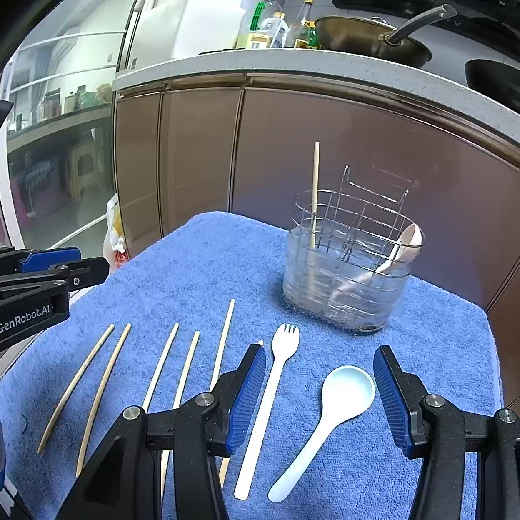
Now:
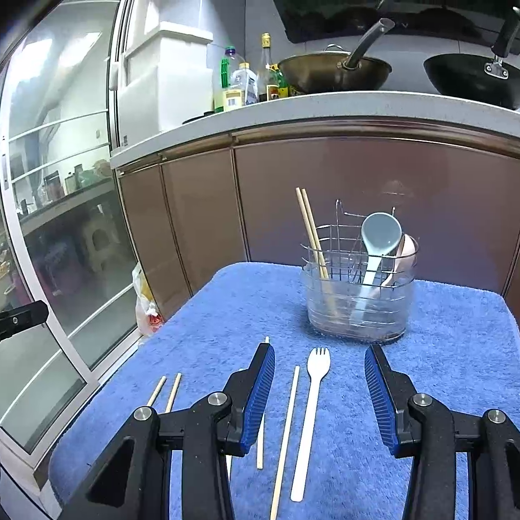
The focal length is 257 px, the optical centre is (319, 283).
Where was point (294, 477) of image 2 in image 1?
[241, 471]
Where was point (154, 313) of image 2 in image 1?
[121, 249]
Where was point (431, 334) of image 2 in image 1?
[410, 335]
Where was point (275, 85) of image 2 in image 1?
[305, 41]
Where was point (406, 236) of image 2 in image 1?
[416, 226]
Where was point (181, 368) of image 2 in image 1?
[132, 318]
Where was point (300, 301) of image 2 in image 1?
[276, 266]
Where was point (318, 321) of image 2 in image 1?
[294, 294]
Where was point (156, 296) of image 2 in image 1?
[127, 231]
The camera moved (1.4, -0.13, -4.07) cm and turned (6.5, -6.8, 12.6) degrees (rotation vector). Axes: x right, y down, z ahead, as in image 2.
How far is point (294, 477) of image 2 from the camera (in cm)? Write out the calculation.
Same point in image 1: (241, 471)
Lens distortion: too large to triangulate
Estimated depth ≈ 18.6 cm
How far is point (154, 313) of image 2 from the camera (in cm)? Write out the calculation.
Same point in image 1: (121, 249)
Lens distortion: too large to triangulate
Estimated depth ≈ 87.3 cm
